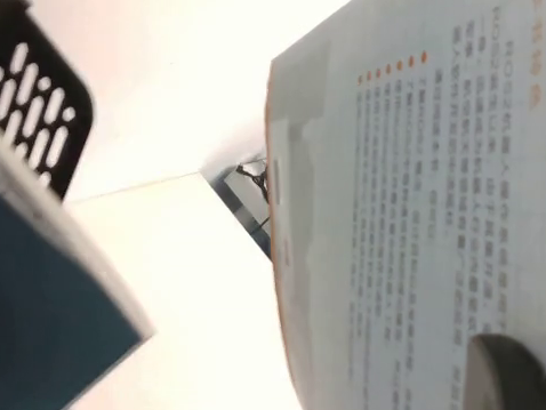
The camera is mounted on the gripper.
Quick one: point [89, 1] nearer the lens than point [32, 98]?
Nope
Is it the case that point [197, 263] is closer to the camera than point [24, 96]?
Nope
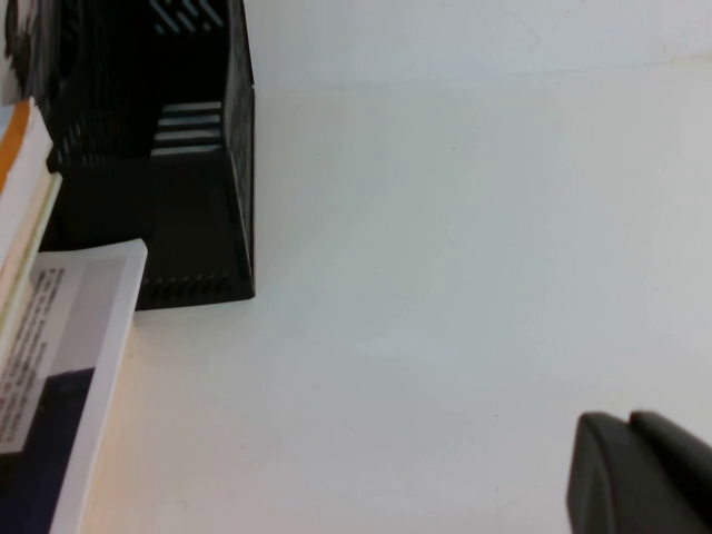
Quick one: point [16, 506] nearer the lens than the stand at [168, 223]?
Yep
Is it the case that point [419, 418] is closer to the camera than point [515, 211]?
Yep
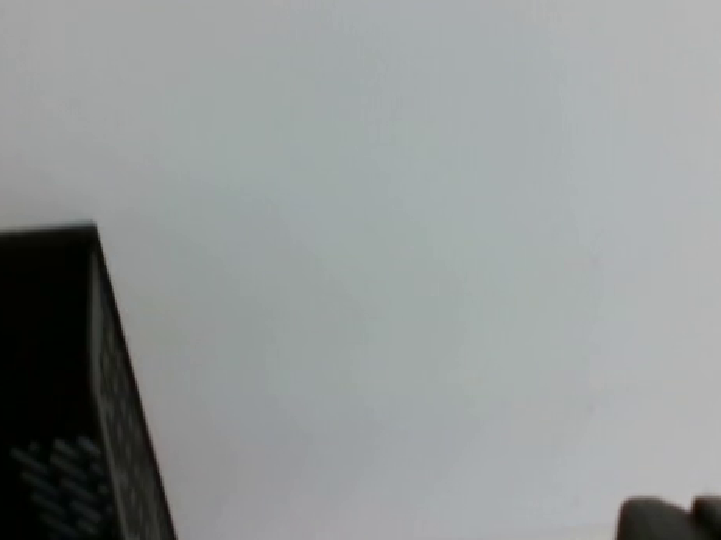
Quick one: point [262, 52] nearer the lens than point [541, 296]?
Yep
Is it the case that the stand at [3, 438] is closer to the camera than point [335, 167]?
Nope
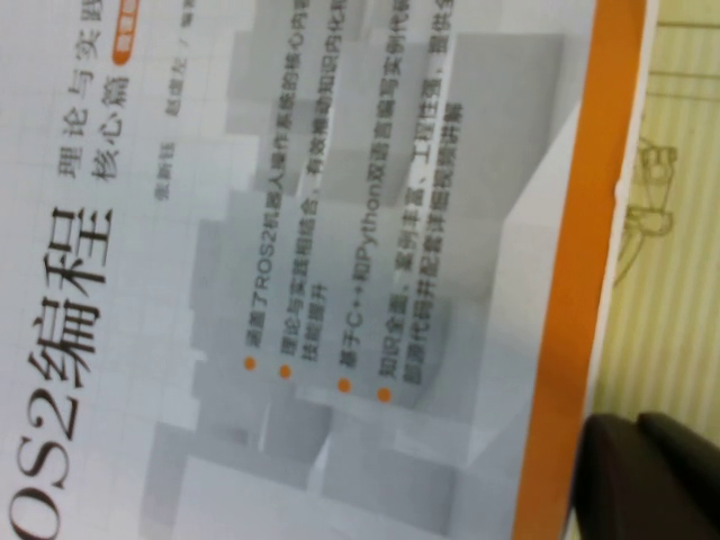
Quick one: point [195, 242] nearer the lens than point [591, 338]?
Nope
